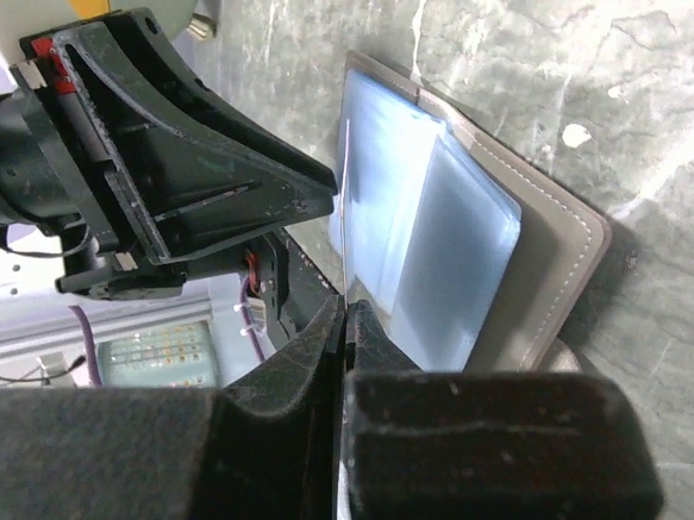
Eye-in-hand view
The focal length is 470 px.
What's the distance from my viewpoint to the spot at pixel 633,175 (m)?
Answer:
0.113 meters
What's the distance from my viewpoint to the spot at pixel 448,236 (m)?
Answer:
0.163 meters
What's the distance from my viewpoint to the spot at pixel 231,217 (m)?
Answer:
0.225 meters
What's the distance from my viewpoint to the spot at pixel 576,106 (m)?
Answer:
0.125 meters
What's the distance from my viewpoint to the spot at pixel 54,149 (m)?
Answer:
0.187 meters
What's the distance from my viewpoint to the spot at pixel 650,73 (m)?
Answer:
0.106 meters
